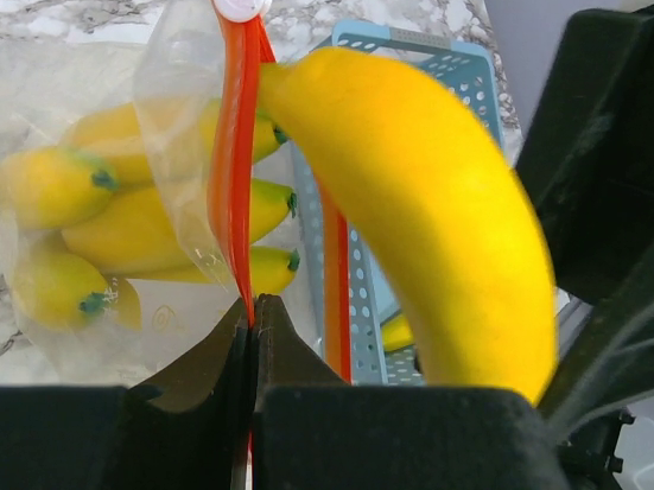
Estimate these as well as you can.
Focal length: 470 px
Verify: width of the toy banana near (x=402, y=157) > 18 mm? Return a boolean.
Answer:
True
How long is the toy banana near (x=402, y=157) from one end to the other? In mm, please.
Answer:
around 97 mm
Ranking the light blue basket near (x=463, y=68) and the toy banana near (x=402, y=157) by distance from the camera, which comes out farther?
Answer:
I'd go with the light blue basket.
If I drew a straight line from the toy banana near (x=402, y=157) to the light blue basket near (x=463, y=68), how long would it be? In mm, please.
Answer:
Approximately 436 mm.
